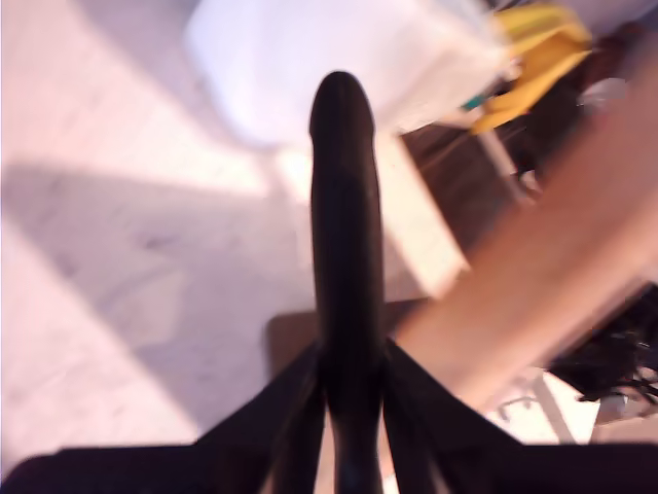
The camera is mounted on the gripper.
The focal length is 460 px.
### Which is nearest the camera out of pixel (x=22, y=347) and pixel (x=398, y=451)?
pixel (x=398, y=451)

### please estimate depth for pixel (x=480, y=69)
[cm] Number only.
39.5

### In this image, which is closer: pixel (x=628, y=38) or pixel (x=276, y=348)?
pixel (x=276, y=348)

### How far back from the lens is pixel (x=189, y=223) in cm? Number only.
30.3

